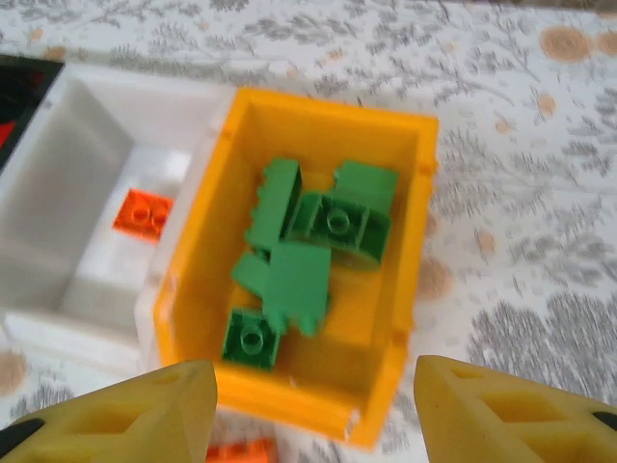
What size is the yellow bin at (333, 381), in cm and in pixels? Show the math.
Actual span ≈ 18.1 cm
Edges: (256, 414), (349, 106)
Apparent span = √((349 - 256)² + (414 - 106)²) = 322 px
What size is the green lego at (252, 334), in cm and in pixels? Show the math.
Actual span ≈ 3.0 cm
Edges: (246, 364), (258, 312)
Apparent span = √((258 - 246)² + (364 - 312)²) = 53 px
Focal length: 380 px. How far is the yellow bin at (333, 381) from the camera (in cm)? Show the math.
Distance from the camera = focal length × actual span / apparent span = 380 × 18.1 / 322 = 21.4 cm
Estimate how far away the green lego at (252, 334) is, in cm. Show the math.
Distance from the camera = focal length × actual span / apparent span = 380 × 3.0 / 53 = 21.5 cm
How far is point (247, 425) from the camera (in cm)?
23.2
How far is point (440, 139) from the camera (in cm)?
29.3
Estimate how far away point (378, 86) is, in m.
0.316
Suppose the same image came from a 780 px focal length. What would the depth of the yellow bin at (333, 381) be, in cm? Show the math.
Distance from the camera = focal length × actual span / apparent span = 780 × 18.1 / 322 = 43.8 cm
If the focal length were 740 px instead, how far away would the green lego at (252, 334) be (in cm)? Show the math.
Distance from the camera = focal length × actual span / apparent span = 740 × 3.0 / 53 = 41.9 cm
